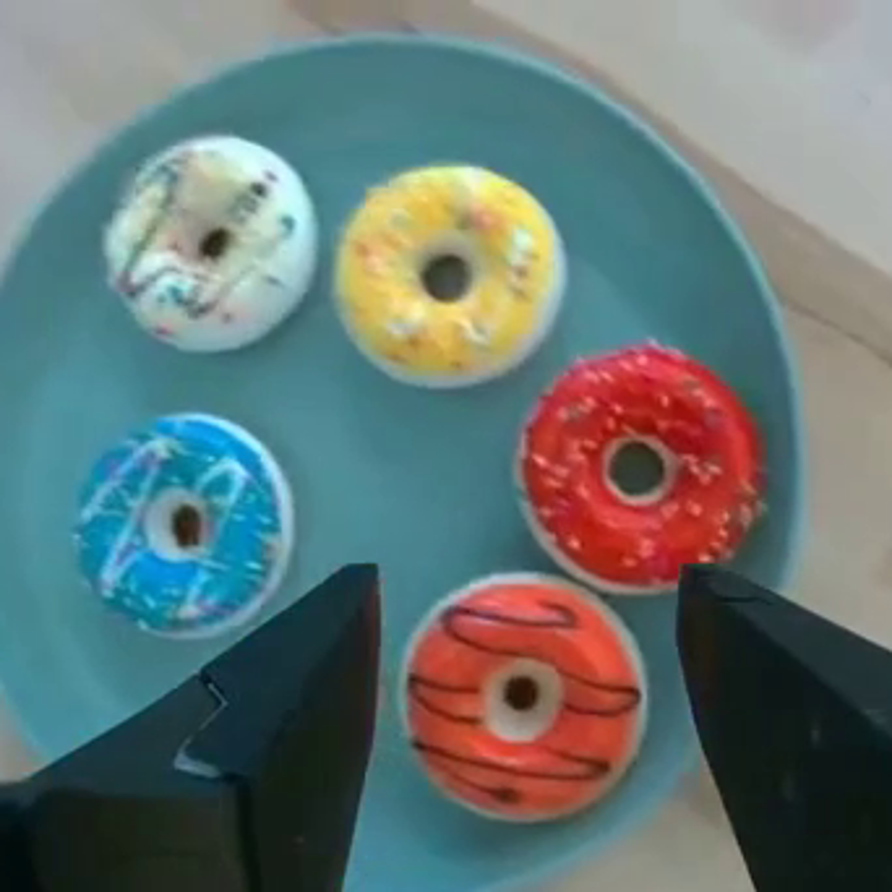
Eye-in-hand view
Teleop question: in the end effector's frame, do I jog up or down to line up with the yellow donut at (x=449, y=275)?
Up
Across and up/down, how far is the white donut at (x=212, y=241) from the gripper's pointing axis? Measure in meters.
0.066 meters to the left, 0.036 meters up
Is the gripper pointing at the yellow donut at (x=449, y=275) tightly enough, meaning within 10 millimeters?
No
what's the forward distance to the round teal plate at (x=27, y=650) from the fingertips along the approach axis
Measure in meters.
0.069 meters
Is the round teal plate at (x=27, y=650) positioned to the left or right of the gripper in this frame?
Left
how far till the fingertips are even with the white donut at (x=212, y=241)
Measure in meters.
0.097 meters
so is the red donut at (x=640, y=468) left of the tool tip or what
No
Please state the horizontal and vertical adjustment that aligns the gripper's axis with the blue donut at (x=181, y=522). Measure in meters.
0.073 meters to the left, 0.022 meters down
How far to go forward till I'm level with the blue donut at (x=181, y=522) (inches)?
2.9 inches
